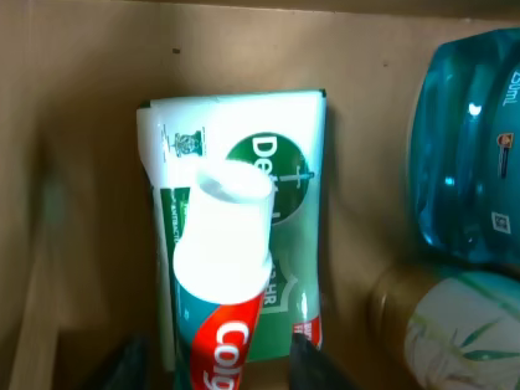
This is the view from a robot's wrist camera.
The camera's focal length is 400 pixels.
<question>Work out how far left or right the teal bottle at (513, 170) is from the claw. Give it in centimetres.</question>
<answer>8.1 centimetres to the right.</answer>
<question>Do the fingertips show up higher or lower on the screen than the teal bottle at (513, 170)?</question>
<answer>Lower.</answer>
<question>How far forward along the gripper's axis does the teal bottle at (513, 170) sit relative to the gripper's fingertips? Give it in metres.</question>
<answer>0.033 metres.</answer>
